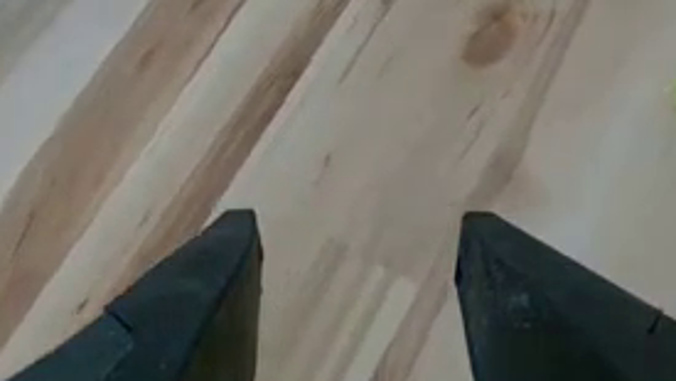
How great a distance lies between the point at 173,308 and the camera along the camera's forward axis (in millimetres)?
75

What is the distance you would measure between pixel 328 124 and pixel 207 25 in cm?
7.8

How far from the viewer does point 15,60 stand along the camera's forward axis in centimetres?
36.8

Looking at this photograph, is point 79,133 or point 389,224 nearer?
point 389,224

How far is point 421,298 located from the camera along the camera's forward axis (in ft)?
0.994

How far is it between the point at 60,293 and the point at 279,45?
141 millimetres

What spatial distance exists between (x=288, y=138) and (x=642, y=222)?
0.463 feet

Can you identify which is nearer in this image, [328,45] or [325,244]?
[325,244]

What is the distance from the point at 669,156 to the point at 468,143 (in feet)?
0.249

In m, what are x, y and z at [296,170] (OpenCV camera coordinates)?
(-0.018, -0.009, 0.329)

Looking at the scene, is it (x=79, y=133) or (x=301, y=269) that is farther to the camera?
(x=79, y=133)

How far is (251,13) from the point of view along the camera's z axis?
361mm

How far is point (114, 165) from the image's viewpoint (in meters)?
0.340

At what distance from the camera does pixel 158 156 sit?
0.340m

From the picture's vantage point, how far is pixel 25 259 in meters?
0.330

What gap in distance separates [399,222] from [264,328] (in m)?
0.066

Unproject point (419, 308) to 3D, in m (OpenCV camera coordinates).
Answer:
(0.029, 0.043, 0.302)

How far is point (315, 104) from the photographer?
13.35 inches

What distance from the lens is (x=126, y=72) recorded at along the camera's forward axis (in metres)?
0.358

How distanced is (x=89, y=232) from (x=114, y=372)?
0.918 feet

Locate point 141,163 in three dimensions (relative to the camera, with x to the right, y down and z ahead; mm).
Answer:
(-85, -12, 339)
